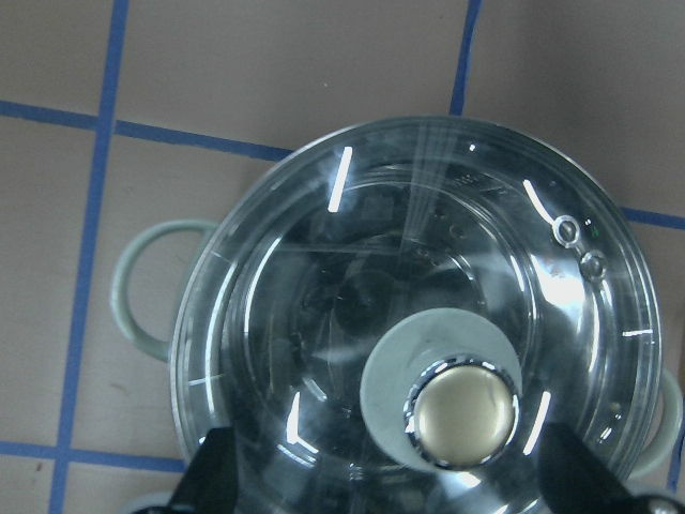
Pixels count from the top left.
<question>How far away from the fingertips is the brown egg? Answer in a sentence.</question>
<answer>The camera can't see the brown egg from here.</answer>
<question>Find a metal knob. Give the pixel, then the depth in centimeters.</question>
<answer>(x=462, y=412), 18.5 cm</answer>
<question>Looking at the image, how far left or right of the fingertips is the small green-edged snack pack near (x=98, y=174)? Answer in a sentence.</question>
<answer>The camera can't see the small green-edged snack pack from here.</answer>
